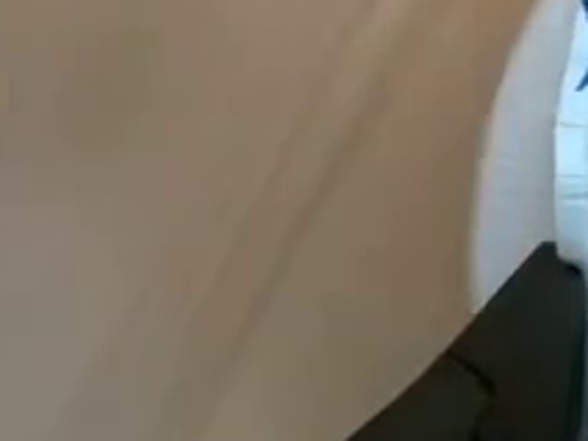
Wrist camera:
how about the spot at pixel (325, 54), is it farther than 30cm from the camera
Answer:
no
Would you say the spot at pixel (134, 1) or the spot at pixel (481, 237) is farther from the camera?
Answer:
the spot at pixel (481, 237)
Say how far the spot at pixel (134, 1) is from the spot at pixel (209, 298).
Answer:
4.9cm
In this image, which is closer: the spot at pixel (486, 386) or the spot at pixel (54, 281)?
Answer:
the spot at pixel (486, 386)
